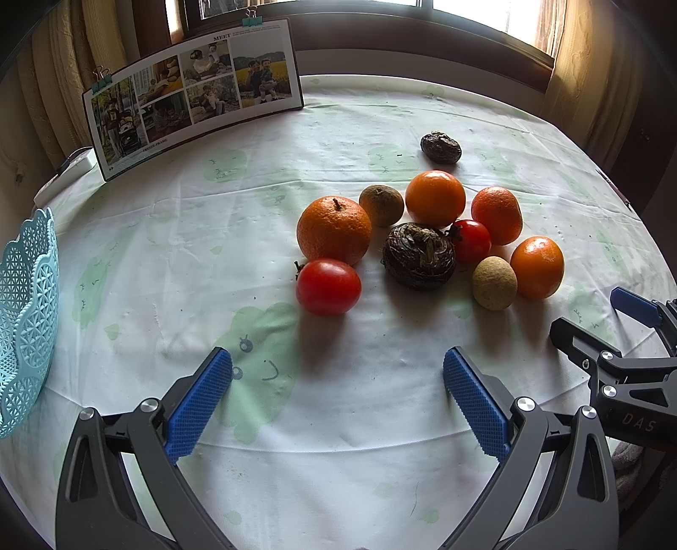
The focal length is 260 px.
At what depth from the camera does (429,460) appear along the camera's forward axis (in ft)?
0.281

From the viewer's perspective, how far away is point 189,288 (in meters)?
0.135

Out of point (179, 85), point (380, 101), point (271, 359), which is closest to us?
point (271, 359)

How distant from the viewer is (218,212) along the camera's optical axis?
17.2 centimetres

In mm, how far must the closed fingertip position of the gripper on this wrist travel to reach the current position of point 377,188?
93

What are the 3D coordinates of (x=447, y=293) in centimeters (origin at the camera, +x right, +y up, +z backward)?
(6.0, -0.9, -13.2)

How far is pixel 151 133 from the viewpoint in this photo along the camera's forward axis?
229mm

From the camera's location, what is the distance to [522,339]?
115 mm

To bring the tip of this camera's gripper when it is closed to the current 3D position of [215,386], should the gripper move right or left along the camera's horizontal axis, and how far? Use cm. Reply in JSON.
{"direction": "left", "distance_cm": 4.9}

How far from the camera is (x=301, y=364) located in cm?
11.2

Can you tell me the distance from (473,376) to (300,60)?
73.8 cm

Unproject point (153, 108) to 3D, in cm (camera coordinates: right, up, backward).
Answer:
(-22.7, 21.1, -21.0)

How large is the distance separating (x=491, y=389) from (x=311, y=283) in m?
0.082

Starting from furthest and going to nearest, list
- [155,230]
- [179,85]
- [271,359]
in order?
[179,85], [155,230], [271,359]

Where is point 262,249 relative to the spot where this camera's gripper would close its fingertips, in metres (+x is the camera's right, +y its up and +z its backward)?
(-0.044, 0.052, -0.020)

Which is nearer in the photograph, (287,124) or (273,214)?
(273,214)

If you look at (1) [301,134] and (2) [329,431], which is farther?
(1) [301,134]

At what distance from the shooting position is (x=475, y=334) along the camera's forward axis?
11.8 centimetres

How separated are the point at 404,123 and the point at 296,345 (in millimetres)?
275

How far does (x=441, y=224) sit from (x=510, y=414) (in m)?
0.108

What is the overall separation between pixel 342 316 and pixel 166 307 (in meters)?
0.102

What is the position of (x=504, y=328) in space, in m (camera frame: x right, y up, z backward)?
(0.092, -0.028, -0.119)

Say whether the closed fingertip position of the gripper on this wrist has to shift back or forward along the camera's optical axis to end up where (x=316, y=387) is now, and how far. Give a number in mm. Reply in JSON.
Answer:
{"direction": "back", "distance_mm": 24}

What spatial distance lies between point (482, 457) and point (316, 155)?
24.5 centimetres

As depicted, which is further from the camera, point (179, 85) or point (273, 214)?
point (179, 85)

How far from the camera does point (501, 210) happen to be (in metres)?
0.132

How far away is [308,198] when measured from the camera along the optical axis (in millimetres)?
177
